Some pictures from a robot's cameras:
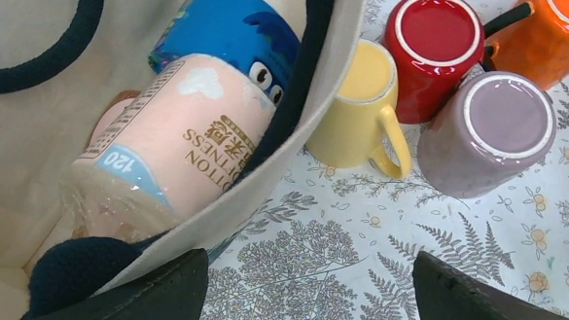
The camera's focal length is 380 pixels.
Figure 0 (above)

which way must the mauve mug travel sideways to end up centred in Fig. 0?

Left.

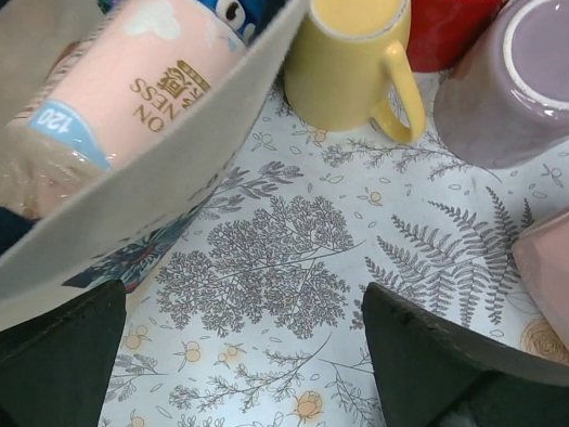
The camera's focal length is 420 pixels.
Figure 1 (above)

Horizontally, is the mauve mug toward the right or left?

Right.

